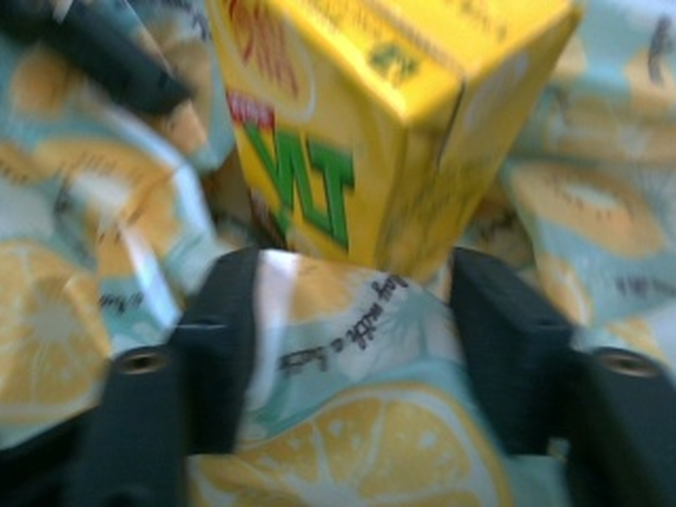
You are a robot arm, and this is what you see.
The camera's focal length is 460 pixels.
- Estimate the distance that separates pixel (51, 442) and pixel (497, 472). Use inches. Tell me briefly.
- A straight line from pixel (51, 442) to pixel (497, 472) would be 2.7 inches long.
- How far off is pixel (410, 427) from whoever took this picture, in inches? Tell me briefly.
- Seen from the camera, pixel (410, 427) lies at a depth of 3.2 inches.
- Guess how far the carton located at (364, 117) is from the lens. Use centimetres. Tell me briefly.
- Relative to the camera, the carton located at (364, 117) sits at a depth of 7.6 centimetres.
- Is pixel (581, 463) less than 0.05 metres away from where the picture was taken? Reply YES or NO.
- NO
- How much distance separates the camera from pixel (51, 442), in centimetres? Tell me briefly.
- Pixel (51, 442) lies at roughly 5.9 centimetres from the camera.
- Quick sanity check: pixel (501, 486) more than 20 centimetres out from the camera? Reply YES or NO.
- NO
